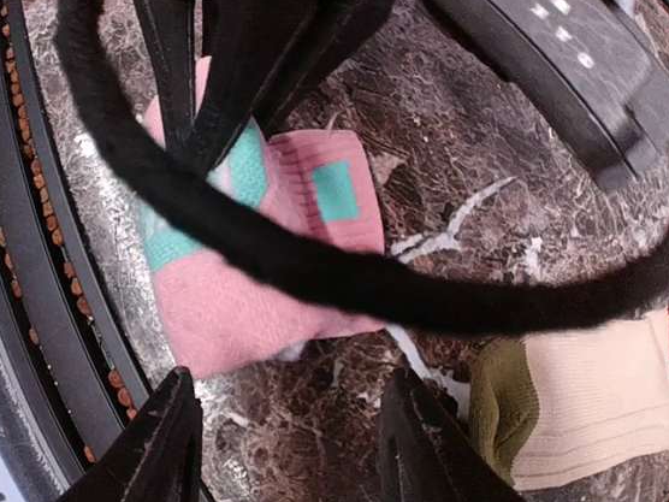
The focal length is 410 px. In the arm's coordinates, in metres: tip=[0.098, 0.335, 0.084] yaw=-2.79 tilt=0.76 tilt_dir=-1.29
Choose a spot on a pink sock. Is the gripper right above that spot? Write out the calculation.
Pink sock: at (228, 322)
Going straight down, the gripper lands at: (279, 353)
Gap right in the image ≈ -0.015 m
Gap up in the image ≈ 0.014 m
Image right, in the arm's axes = (cos(yaw), sin(yaw)) = (cos(-2.79), sin(-2.79)) = (-0.939, -0.344)
Image up, in the arm's axes = (-sin(yaw), cos(yaw)) = (0.344, -0.939)
Move = gap right × image right + gap up × image up = -0.015 × (-0.939, -0.344) + 0.014 × (0.344, -0.939) = (0.019, -0.008) m
Target = tip + move = (0.098, 0.335) + (0.019, -0.008) = (0.117, 0.327) m
Distance to move = √(0.019² + (-0.008)²) = 0.021 m
Lined up (within 0.02 m)? 0.021 ≥ 0.02, so no
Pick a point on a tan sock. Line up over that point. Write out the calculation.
Tan sock: at (567, 406)
Going straight down, the gripper lands at: (279, 353)
Gap right in the image ≈ 0.128 m
Gap up in the image ≈ -0.031 m
Image right, in the arm's axes = (cos(yaw), sin(yaw)) = (cos(-2.79), sin(-2.79)) = (-0.939, -0.344)
Image up, in the arm's axes = (-sin(yaw), cos(yaw)) = (0.344, -0.939)
Move = gap right × image right + gap up × image up = 0.128 × (-0.939, -0.344) + (-0.031) × (0.344, -0.939) = (-0.131, -0.015) m
Target = tip + move = (0.098, 0.335) + (-0.131, -0.015) = (-0.033, 0.320) m
Distance to move = √((-0.131)² + (-0.015)²) = 0.132 m
Lined up to begin with (within 0.02 m)? 0.132 ≥ 0.02, so no
